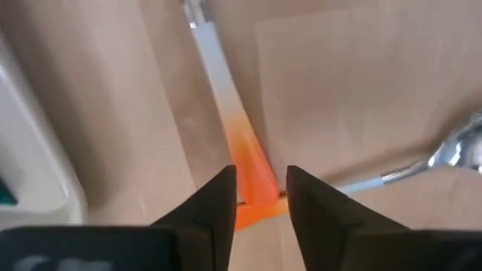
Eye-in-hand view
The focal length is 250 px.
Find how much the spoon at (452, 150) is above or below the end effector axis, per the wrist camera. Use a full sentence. Viewed through the wrist-mounted camera, the spoon at (452, 150) is displaced vertically from the gripper's boresight by 0.9 cm up.
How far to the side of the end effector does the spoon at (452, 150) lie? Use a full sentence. The horizontal offset in the image from the tool tip to the spoon at (452, 150) is 8.9 cm to the right.
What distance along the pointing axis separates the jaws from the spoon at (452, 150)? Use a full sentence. Projected onto the approach axis, the distance from the fingertips to the spoon at (452, 150) comes to 0.8 cm.
